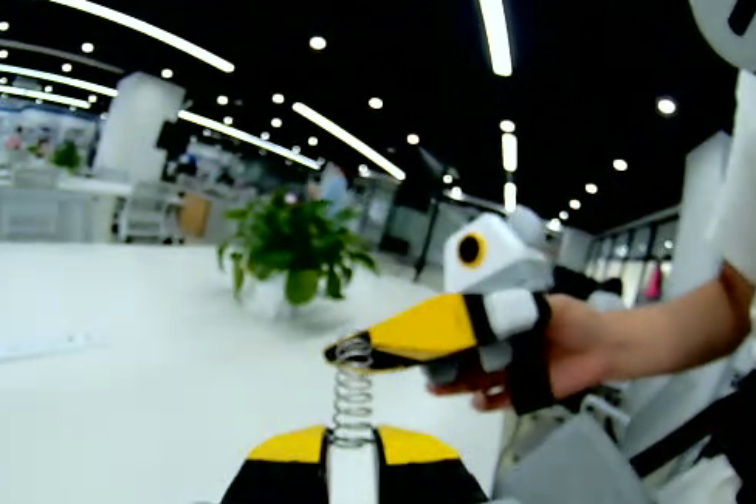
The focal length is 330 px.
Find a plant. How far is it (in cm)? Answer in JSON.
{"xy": [290, 234], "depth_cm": 68.6}
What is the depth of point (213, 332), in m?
0.591
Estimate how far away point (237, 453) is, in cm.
31.7
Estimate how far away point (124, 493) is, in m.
0.200
